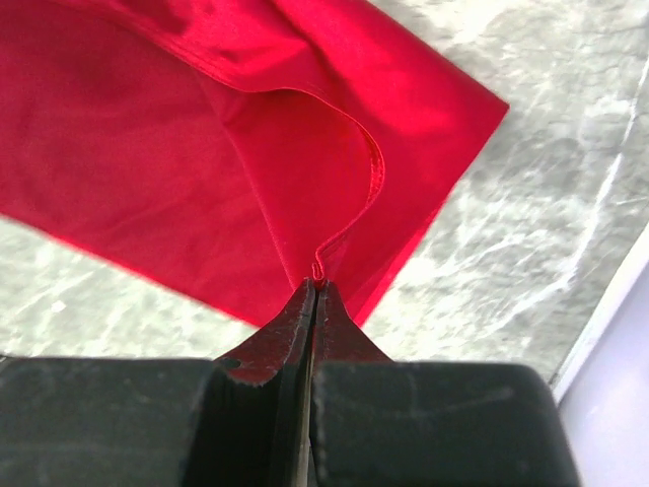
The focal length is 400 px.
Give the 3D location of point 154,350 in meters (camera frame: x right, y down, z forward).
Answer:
(-0.160, 0.098, 0.357)

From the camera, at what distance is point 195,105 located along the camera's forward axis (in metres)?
0.269

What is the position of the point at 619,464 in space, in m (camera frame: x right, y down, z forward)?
(0.227, 0.176, 0.313)

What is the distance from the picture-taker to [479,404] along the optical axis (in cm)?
3.1

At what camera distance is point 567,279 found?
29.3cm

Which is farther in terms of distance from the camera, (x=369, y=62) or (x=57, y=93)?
(x=57, y=93)

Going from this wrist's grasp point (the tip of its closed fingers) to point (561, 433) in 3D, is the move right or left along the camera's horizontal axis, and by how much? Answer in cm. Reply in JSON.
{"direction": "right", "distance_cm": 2.3}

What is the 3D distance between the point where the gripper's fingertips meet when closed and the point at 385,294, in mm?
172

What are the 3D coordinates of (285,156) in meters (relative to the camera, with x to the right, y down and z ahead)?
(-0.032, -0.058, 0.273)

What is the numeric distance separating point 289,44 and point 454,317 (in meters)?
0.230

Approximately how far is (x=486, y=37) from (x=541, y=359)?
0.815 feet

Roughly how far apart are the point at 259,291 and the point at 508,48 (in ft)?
0.795

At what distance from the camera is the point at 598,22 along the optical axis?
0.229m

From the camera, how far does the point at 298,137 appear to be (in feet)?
0.881

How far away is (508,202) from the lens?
27.5 cm

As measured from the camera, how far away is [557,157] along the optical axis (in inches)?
10.24

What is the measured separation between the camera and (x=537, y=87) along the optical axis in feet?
0.803

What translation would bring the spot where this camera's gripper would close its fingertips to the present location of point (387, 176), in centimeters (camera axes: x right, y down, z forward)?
(4.2, -6.2, 11.6)

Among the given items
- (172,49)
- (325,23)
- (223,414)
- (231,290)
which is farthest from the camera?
(231,290)

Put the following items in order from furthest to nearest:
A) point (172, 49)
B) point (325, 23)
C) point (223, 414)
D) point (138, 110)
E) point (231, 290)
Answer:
point (231, 290) > point (138, 110) > point (172, 49) > point (325, 23) > point (223, 414)

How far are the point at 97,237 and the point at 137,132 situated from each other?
96 millimetres

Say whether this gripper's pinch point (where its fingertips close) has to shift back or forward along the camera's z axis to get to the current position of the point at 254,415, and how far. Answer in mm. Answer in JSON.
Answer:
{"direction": "back", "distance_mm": 100}

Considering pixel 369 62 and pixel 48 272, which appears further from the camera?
pixel 48 272

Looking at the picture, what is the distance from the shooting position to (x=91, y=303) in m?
0.343

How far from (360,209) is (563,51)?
0.155 meters

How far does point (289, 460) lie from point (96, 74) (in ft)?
0.952

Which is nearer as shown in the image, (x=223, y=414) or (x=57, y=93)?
(x=223, y=414)
